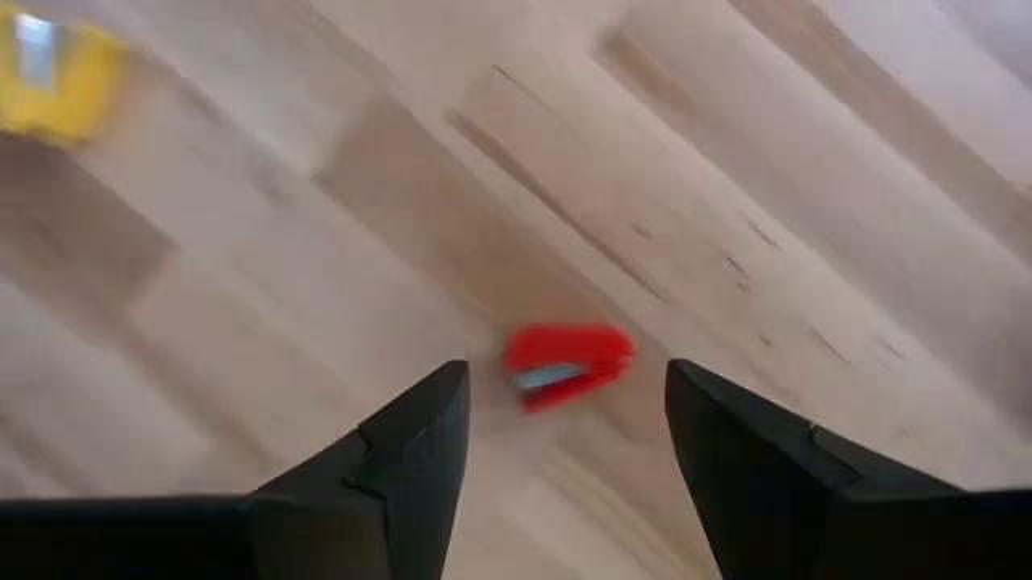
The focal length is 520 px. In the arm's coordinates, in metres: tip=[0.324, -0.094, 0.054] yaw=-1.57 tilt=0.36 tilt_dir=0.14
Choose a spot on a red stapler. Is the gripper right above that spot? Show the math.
Red stapler: at (566, 363)
Where the gripper would land: (569, 351)
Gap right in the picture ≈ -0.001 m
Gap up in the picture ≈ -0.004 m
Picture right, in the arm's axes = (cos(yaw), sin(yaw)) = (cos(-1.57), sin(-1.57)) = (0.001, -1.000)
Picture up, in the arm's axes = (-sin(yaw), cos(yaw)) = (1.000, 0.001)
Move = gap right * picture right + gap up * picture up = -0.001 * (0.001, -1.000) + (-0.004) * (1.000, 0.001) = (-0.004, 0.001) m
Target = tip + move = (0.324, -0.094) + (-0.004, 0.001) = (0.320, -0.093) m
Distance to move = sqrt((-0.004)^2 + 0.001^2) = 0.004 m
Lined up (within 0.02 m)? 0.004 < 0.02, so yes
